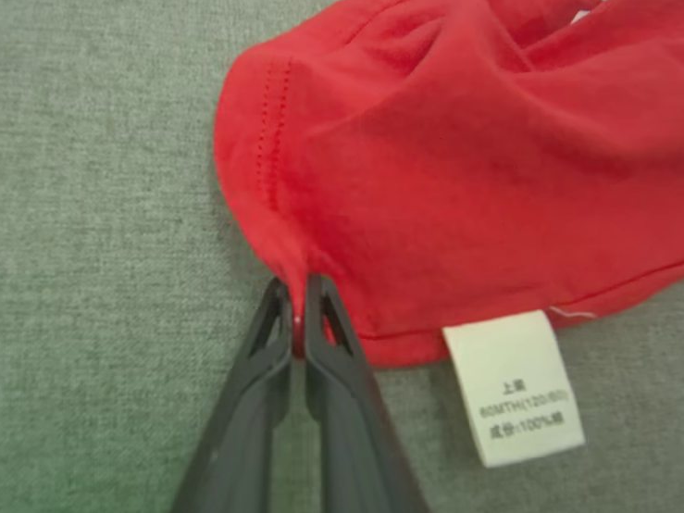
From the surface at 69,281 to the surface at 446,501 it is 9.3 cm.
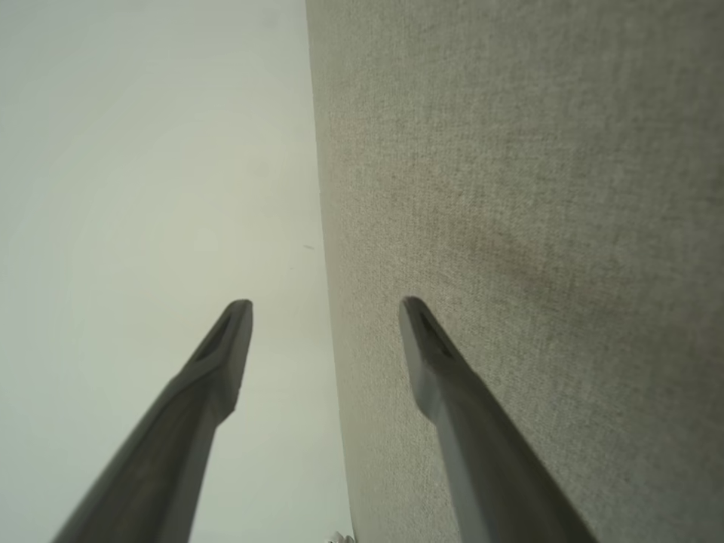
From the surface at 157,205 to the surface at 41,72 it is 20.6 cm.
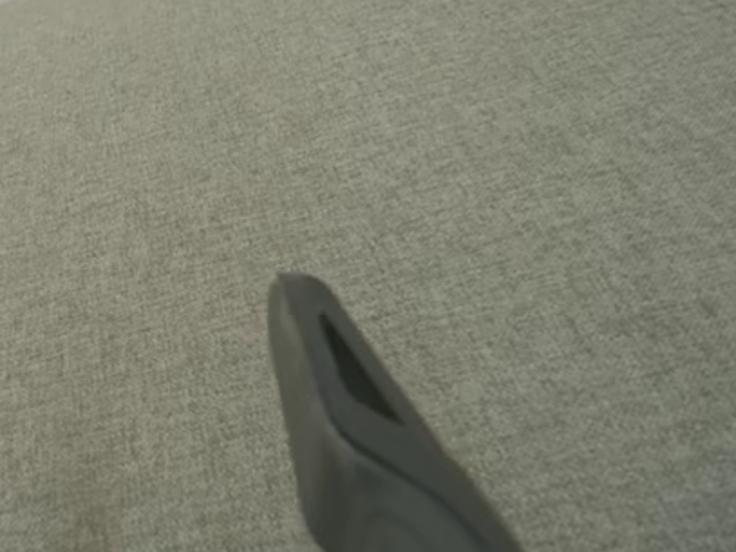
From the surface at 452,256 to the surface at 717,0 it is 9.9 cm.
